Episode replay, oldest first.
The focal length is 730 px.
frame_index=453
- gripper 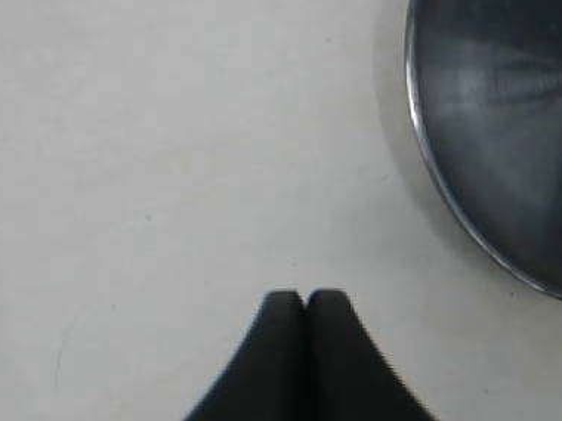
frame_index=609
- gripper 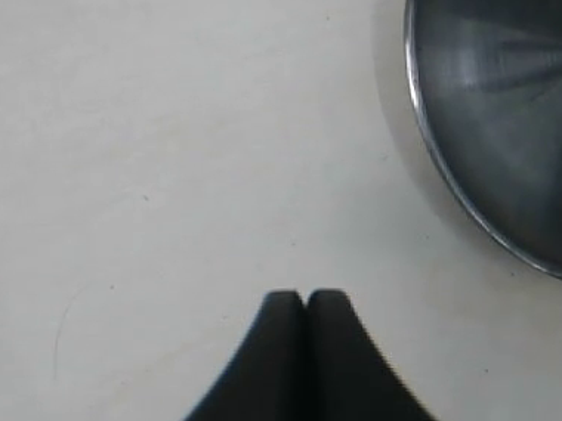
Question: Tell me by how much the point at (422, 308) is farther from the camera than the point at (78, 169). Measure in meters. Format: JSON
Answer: {"value_m": 0.046}

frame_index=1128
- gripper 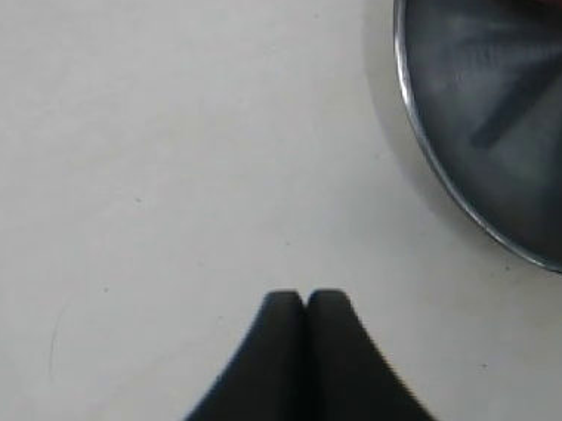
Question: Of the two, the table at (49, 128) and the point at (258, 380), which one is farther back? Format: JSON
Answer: {"value": "table at (49, 128)"}

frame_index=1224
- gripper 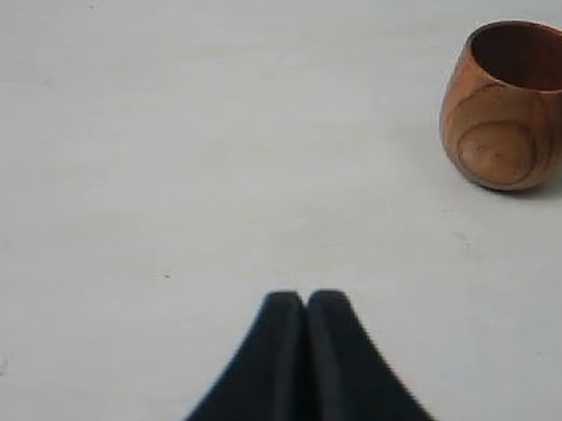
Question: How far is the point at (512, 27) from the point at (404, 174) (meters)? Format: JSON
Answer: {"value_m": 0.101}

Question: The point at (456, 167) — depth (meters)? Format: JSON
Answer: {"value_m": 0.412}

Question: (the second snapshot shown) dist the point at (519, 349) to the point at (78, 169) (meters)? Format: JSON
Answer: {"value_m": 0.192}

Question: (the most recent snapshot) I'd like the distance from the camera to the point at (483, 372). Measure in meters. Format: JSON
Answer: {"value_m": 0.334}

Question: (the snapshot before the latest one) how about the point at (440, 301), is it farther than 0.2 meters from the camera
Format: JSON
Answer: {"value": true}

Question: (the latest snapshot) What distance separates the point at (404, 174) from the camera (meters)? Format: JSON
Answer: {"value_m": 0.418}

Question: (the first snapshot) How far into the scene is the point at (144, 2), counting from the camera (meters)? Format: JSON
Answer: {"value_m": 0.253}

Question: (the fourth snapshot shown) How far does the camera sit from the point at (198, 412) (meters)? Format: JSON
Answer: {"value_m": 0.082}

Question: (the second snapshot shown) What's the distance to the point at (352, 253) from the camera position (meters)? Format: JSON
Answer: {"value_m": 0.281}

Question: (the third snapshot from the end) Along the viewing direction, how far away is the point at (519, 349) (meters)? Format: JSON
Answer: {"value_m": 0.308}

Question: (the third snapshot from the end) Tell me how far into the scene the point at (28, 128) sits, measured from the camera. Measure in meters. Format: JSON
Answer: {"value_m": 0.240}

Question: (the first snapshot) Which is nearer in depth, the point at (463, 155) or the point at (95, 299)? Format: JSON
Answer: {"value": "point at (95, 299)"}

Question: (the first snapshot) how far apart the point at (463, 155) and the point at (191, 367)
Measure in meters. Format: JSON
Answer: {"value_m": 0.133}

